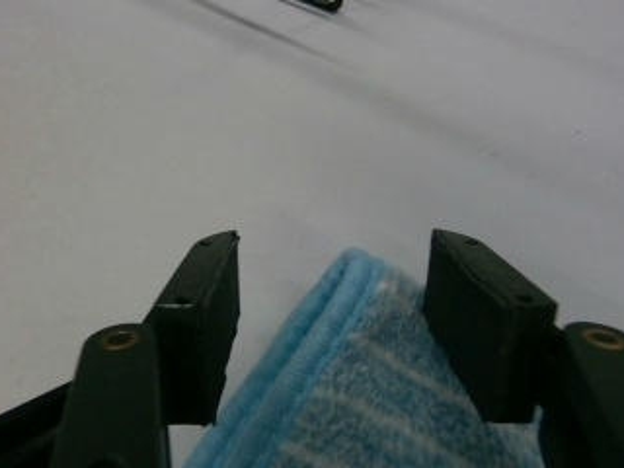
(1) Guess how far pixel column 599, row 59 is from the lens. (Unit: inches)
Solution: 7.1
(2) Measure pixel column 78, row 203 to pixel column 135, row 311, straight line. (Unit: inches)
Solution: 2.0
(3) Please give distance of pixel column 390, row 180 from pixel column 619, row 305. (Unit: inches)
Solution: 3.2
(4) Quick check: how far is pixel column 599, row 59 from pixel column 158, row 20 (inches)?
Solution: 7.7
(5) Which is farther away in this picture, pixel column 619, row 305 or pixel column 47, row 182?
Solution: pixel column 47, row 182
